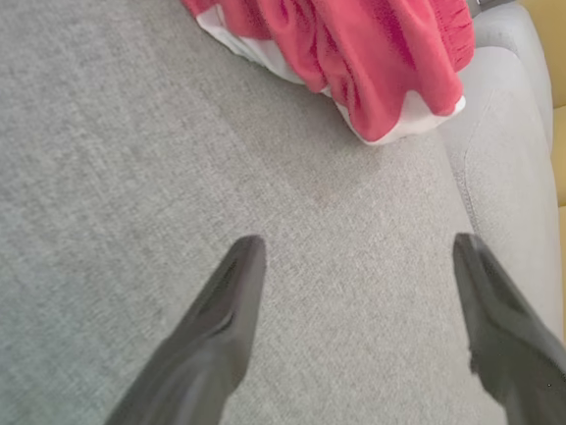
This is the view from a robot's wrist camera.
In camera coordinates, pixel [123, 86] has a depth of 0.138 meters.
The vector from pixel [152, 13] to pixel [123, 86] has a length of 0.029 meters.
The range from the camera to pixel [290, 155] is 0.191 meters.
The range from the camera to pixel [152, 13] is 0.151 meters.
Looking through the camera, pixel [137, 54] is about 0.144 meters away.
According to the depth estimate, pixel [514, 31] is 1.665 meters from the camera.
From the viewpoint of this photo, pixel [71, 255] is 0.119 meters away.
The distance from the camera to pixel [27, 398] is 0.107 meters.
